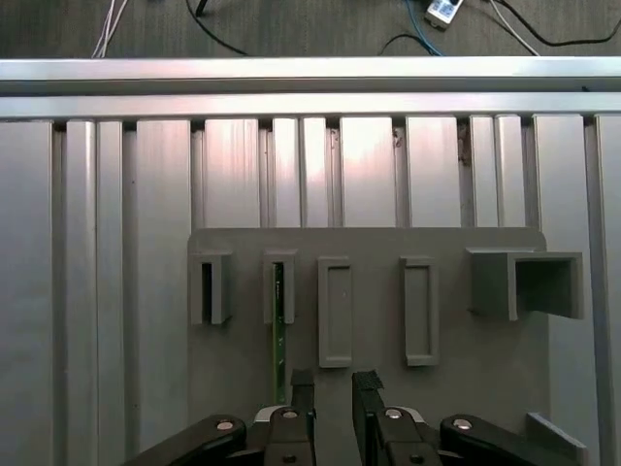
What is the distance between the camera and point (263,373)? Answer in a sentence. It's roughly 0.213 meters from the lens.
What is the distance between the camera and point (88,440)? Answer in a sentence. It's roughly 0.215 meters from the lens.
What is the distance between the camera and point (215,20)? Answer in a sentence. It's roughly 1.074 meters from the lens.
What is the distance between the camera and point (345,203)? Answer in a sentence. It's roughly 0.226 meters from the lens.
What is the distance between the camera and point (256,154)? Answer in a sentence. It's roughly 0.226 meters from the lens.
What is the distance between the camera and point (189,15)? Answer in a sentence. It's roughly 1.073 meters from the lens.
